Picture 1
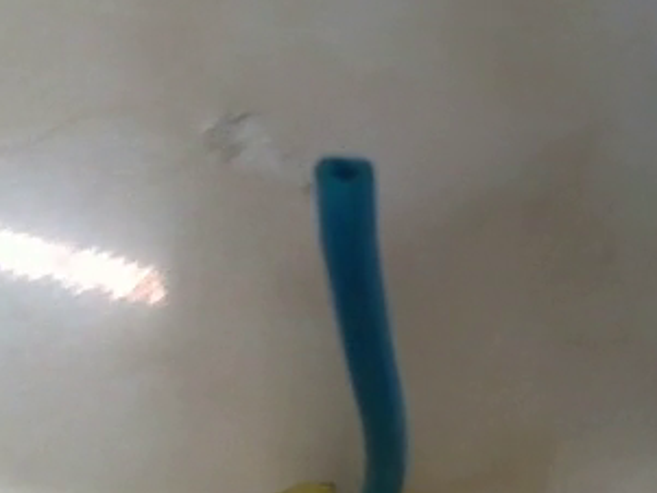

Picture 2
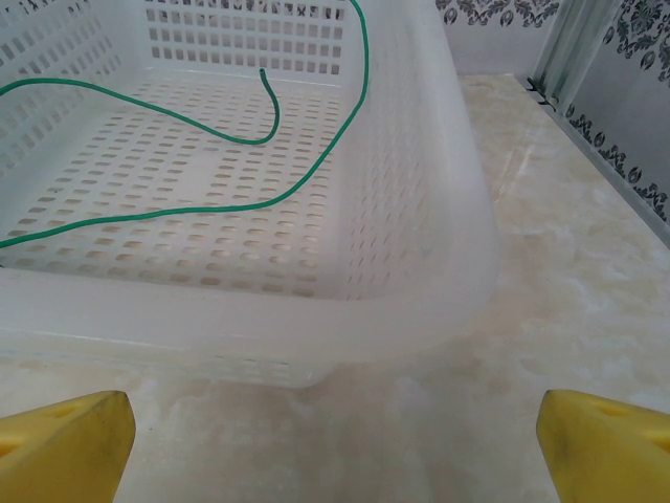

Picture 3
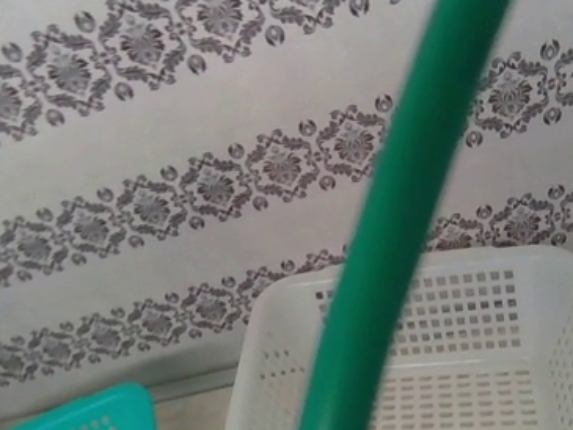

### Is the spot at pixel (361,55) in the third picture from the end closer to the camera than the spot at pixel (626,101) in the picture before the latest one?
Yes

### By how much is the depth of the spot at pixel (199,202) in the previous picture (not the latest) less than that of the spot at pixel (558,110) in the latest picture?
0.243m

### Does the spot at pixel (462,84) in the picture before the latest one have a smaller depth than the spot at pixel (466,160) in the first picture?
No

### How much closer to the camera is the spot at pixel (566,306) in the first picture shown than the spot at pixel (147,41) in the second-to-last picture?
0.256m

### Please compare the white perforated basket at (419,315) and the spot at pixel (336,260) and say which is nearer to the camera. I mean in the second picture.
The white perforated basket at (419,315)

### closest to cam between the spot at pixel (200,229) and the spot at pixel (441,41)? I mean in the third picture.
The spot at pixel (441,41)

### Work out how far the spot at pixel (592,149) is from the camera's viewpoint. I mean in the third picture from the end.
Around 0.082m

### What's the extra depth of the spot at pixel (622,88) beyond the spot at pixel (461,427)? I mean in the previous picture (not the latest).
Around 0.208m

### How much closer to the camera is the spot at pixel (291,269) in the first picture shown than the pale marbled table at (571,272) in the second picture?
0.148m

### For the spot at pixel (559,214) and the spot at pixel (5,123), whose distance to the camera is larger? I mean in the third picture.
The spot at pixel (559,214)

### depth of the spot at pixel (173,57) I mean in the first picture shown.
Around 0.082m

